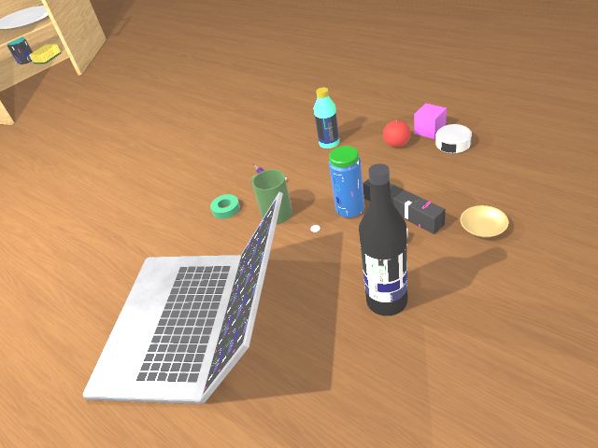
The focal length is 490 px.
- Looking at this photo, what's the depth of the bottle at x=326, y=119? Give it in inches. No need to be exact.
- The bottle at x=326, y=119 is at a depth of 49 in.
- depth of the box at x=413, y=208
Give it in inches. No need to be exact.
- The scene depth at the box at x=413, y=208 is 40 in.
- Which object has the greater depth, point x=377, y=44 or the laptop at x=184, y=324?
- Between point x=377, y=44 and the laptop at x=184, y=324, the object deeper in the scene is point x=377, y=44.
- Quick one: point x=224, y=215 or point x=177, y=309, which is farther out from the camera?
- Between point x=177, y=309 and point x=224, y=215, the greater distance from the camera belongs to point x=224, y=215.
- Identify the one closer to the camera: point x=91, y=245 or the bowl at x=484, y=221.
- Looking at point x=91, y=245 and the bowl at x=484, y=221, the camera sits closer to the bowl at x=484, y=221.
- How much distance separates the camera from point x=188, y=269? Give it in inches. No need to be exact.
- Point x=188, y=269 lies at roughly 41 in from the camera.
